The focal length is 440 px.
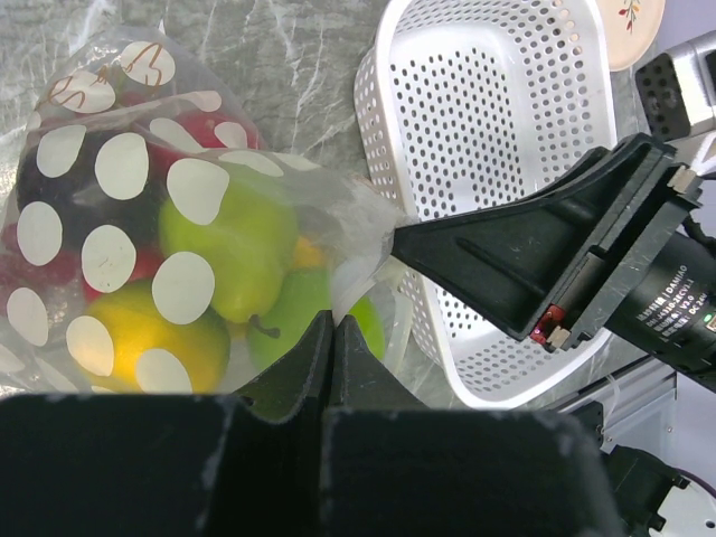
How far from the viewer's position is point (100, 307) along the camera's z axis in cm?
18.8

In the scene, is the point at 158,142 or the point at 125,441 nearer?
the point at 125,441

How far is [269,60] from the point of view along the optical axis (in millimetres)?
334

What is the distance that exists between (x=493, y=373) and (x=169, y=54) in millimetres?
375

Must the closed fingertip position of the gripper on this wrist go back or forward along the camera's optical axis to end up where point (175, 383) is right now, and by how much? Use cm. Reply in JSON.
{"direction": "forward", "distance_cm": 3.1}

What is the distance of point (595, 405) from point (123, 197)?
613 mm

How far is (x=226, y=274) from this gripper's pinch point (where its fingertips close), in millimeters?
60

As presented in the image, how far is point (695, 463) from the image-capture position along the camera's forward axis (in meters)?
0.694

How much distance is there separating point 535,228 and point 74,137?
0.218 m

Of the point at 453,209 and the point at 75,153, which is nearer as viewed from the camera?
the point at 75,153

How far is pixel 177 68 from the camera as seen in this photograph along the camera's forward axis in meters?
0.269

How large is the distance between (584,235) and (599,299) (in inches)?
1.10

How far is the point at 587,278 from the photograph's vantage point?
0.633 feet

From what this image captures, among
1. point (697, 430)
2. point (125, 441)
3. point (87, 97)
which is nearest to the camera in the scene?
point (125, 441)

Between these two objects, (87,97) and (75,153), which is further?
(87,97)

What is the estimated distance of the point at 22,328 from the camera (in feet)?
0.673

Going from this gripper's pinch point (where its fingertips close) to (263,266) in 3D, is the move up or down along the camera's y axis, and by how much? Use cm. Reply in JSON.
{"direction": "up", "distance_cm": 2.0}

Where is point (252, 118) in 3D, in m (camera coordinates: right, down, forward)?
(-0.080, -0.117, 0.334)

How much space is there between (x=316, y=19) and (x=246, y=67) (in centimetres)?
7.2

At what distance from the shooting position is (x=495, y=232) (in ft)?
0.668

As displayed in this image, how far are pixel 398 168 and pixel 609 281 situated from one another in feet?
0.521

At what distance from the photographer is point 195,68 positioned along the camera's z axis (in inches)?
11.26

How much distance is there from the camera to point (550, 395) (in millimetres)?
549

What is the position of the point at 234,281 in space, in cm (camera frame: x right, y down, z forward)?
(-5.1, 0.4, 18.1)

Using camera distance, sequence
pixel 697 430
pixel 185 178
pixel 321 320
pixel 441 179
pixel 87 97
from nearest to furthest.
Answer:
pixel 321 320
pixel 185 178
pixel 87 97
pixel 441 179
pixel 697 430

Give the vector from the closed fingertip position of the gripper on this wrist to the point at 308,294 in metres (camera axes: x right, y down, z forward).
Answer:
(-0.014, -0.008, 0.031)

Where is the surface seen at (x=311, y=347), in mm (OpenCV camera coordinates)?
(-11, 19, 109)
